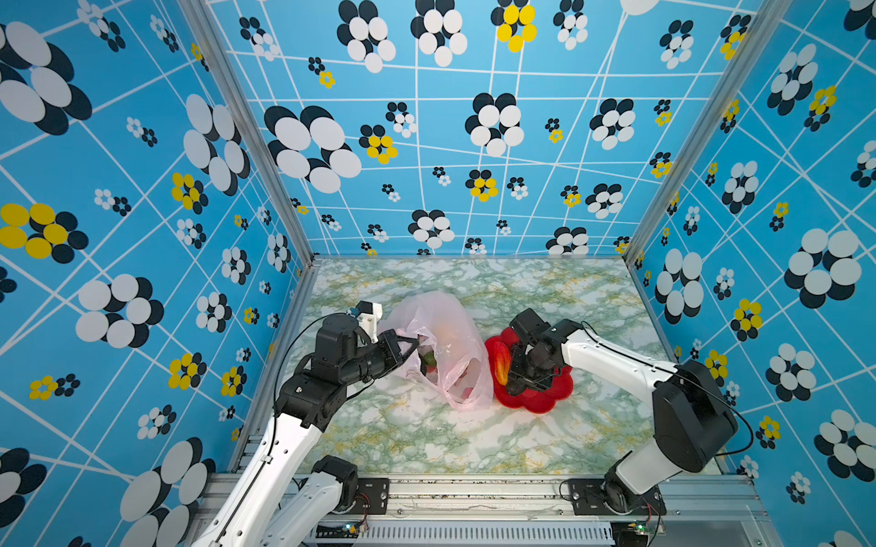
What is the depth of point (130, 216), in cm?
57.3
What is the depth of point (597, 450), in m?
0.815
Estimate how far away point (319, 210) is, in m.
1.120
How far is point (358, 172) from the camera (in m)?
1.019
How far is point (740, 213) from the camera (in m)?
0.800
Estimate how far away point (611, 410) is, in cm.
87.1
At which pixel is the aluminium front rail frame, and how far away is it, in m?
(423, 511), 0.740 m
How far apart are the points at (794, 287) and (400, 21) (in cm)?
99.0
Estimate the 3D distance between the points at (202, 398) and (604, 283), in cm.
118.4
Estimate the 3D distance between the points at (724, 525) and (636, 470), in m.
0.383
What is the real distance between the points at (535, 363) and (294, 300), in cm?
85.1
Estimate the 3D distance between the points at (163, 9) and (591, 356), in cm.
102.0
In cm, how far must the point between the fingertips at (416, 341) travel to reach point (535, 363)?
26.1
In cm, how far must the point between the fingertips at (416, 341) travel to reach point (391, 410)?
28.3
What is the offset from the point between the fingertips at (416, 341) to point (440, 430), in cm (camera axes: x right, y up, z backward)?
4.6, -24.9, -14.0
